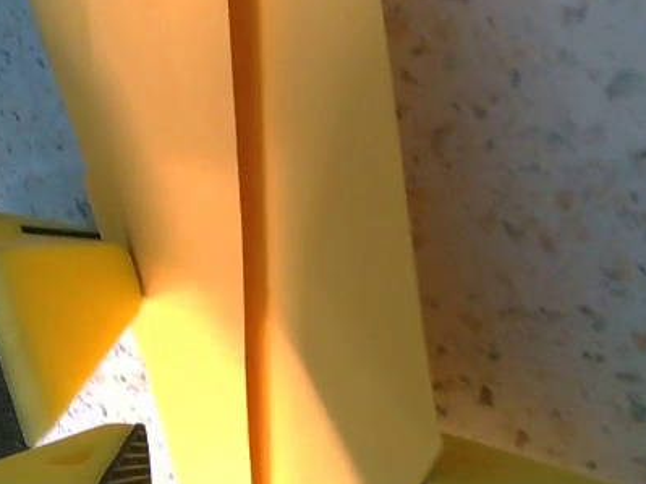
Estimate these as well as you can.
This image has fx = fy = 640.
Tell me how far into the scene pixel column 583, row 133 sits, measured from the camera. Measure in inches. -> 3 in
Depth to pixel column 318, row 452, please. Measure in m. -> 0.11 m
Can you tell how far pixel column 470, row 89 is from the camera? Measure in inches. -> 3 in
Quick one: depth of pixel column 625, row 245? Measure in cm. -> 8 cm
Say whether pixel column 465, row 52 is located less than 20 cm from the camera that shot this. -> yes
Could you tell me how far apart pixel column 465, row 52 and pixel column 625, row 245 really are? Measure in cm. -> 3 cm
